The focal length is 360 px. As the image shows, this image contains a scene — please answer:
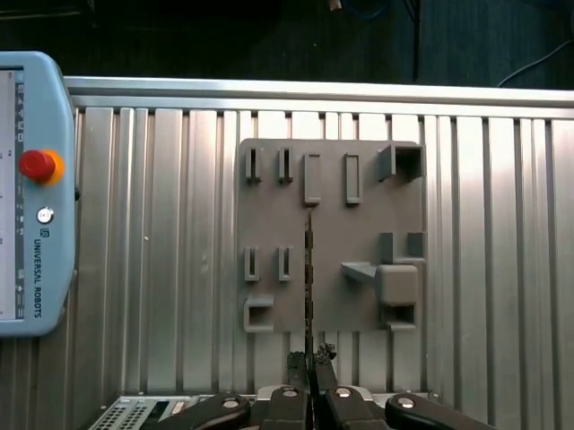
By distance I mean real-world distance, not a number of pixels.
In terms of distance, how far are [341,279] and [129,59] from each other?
1.183 meters

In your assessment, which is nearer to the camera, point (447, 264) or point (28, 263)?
point (28, 263)

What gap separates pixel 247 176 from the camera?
378 mm

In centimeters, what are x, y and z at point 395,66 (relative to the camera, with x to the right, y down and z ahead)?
(38.8, -54.4, 125.4)

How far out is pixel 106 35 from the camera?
1.208 meters

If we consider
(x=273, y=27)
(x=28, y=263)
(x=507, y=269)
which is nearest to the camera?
(x=28, y=263)

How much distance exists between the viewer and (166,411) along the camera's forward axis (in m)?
0.343

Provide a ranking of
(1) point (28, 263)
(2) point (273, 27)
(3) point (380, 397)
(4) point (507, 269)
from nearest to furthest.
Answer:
1. (1) point (28, 263)
2. (3) point (380, 397)
3. (4) point (507, 269)
4. (2) point (273, 27)

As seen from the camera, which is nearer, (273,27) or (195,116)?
(195,116)

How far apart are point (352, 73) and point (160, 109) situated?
99.8cm

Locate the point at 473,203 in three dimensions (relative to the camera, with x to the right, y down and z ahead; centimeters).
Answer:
(22.2, -1.9, 41.8)

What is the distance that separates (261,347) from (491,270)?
0.928ft

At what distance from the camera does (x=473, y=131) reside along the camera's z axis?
1.390 feet

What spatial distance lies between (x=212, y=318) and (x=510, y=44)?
1504 millimetres

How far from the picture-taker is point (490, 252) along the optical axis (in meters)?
0.416

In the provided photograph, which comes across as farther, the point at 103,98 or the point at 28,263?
the point at 103,98

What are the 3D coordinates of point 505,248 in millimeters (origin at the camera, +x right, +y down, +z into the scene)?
(260, 34, 417)

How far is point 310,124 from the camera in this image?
41.4cm

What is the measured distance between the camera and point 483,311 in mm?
412

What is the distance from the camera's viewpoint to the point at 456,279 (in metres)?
0.412

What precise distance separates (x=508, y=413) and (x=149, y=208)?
477 mm

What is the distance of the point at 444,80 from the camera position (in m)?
1.276

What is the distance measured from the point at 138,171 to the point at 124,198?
3.4 centimetres
